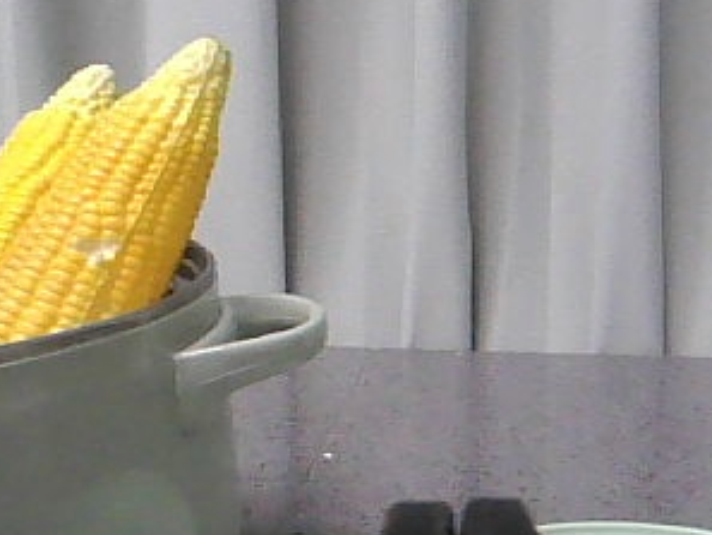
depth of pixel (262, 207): 80.6 cm
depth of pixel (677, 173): 77.3 cm
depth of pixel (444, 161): 77.9 cm
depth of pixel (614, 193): 77.0 cm
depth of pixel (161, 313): 34.5 cm
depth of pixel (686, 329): 79.2 cm
